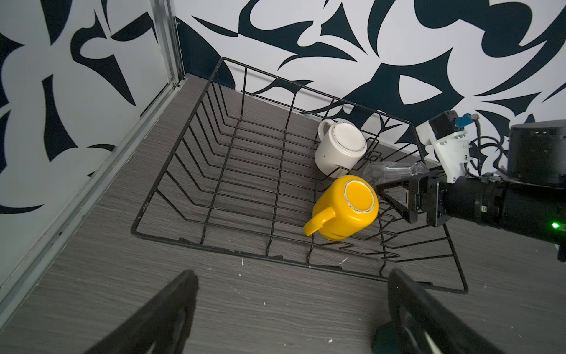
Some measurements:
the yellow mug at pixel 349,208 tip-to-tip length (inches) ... 4.3
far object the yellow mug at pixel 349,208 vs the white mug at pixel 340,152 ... white mug
